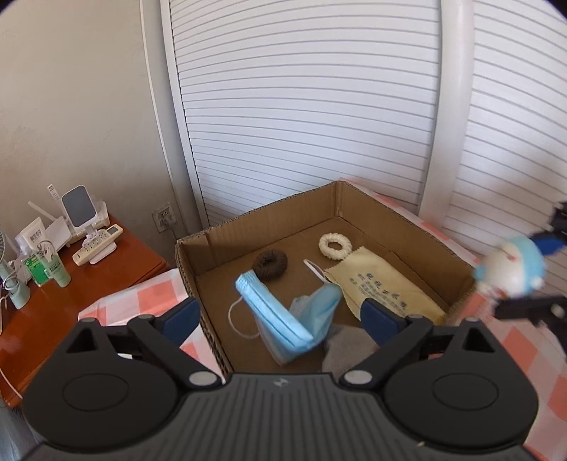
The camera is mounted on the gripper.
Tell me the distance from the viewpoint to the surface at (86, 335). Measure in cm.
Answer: 7.3
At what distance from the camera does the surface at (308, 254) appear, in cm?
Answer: 35.8
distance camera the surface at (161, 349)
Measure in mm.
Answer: 72
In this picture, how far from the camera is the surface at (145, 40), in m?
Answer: 0.562
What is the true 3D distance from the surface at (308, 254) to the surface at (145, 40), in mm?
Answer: 802
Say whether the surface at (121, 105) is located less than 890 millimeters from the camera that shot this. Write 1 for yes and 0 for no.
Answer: 1
